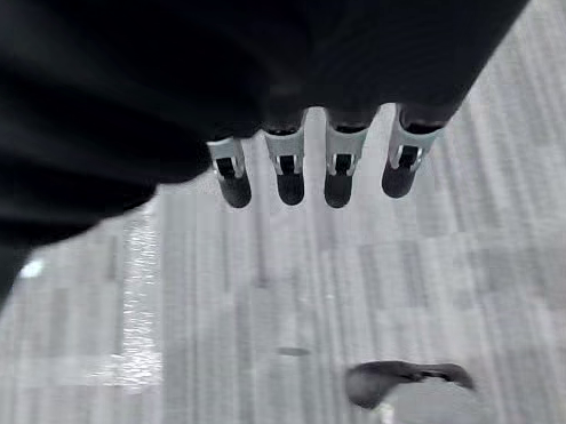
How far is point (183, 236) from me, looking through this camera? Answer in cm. About 68 centimetres.
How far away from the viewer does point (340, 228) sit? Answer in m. About 0.65 metres.
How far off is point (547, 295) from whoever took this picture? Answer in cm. About 55 centimetres.
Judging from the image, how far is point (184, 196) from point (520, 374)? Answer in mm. About 634 millimetres.
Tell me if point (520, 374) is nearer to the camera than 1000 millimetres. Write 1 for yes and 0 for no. 1
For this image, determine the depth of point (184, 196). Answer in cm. About 70 centimetres.
